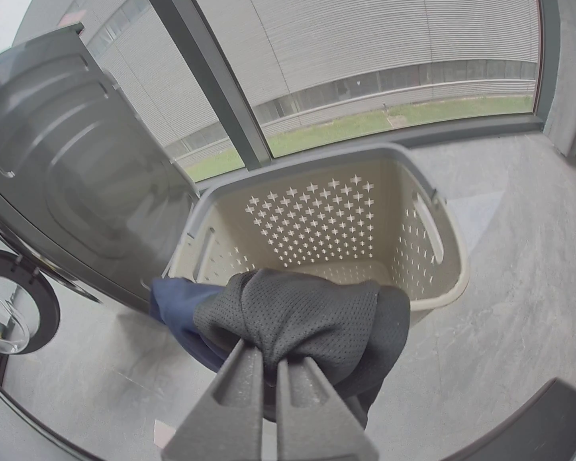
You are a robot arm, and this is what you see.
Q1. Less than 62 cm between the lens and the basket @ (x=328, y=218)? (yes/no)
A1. yes

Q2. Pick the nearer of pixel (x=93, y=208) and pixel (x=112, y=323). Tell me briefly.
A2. The nearer one is pixel (x=93, y=208).

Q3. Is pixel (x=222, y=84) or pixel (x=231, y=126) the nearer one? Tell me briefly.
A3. Pixel (x=222, y=84) sits closer.

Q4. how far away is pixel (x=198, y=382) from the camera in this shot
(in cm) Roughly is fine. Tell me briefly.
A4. Approximately 49 cm.

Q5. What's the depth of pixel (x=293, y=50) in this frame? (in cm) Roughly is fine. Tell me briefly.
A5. Its depth is about 58 cm.

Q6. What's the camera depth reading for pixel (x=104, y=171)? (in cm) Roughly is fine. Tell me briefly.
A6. Depth: 32 cm.

